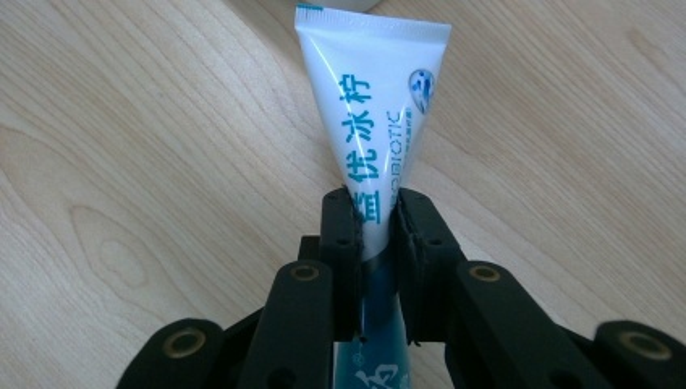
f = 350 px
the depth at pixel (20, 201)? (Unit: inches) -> It's 5.7in away.
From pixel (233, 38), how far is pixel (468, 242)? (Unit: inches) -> Roughly 5.3in.
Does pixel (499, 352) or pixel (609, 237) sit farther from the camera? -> Pixel (609, 237) is further away.
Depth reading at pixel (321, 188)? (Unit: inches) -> Somewhere near 5.8in.
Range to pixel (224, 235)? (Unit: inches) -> I'd estimate 5.7in.
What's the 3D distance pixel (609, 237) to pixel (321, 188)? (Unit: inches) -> roughly 4.9in
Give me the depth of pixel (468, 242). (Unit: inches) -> Depth: 5.8in.
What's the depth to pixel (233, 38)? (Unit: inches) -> It's about 6.1in away.
